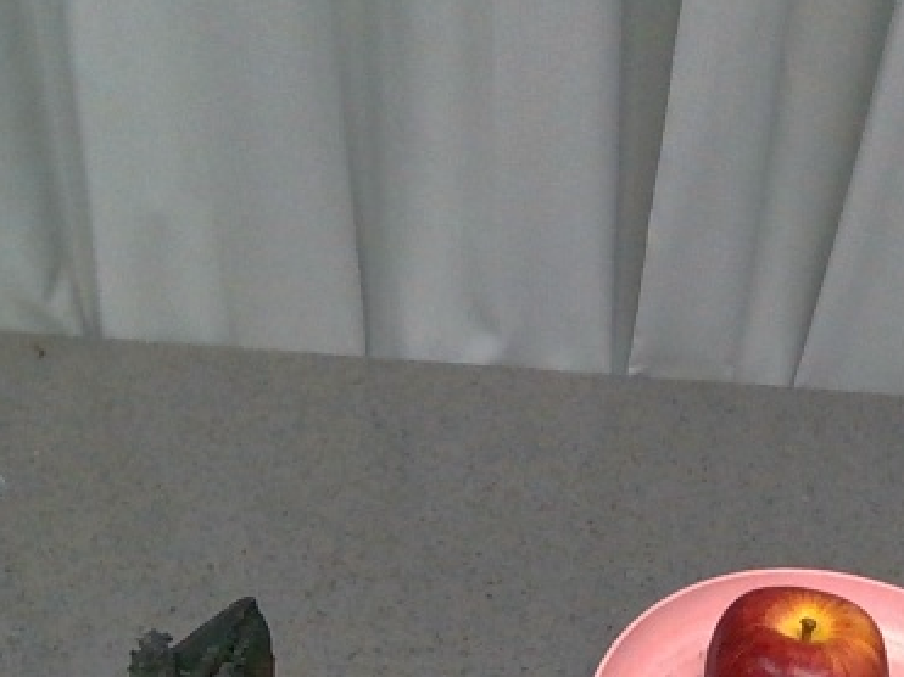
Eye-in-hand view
1. Distance, please: fingertips to the apple at pixel (793, 661). [inches] Round it. Don't use digits.
twelve inches
